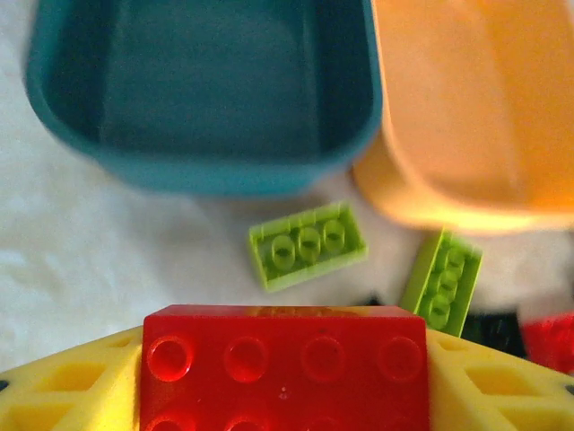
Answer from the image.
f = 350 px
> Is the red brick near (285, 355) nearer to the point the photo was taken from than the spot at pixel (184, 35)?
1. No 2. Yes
2
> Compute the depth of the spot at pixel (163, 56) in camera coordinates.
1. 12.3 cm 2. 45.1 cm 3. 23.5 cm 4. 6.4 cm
3
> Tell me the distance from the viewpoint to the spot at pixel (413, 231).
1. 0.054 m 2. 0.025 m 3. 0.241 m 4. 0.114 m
3
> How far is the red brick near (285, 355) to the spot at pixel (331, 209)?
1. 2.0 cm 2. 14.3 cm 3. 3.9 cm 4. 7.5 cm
2
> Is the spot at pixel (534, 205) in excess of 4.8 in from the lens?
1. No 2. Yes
2
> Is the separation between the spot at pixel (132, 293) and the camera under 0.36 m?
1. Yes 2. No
1
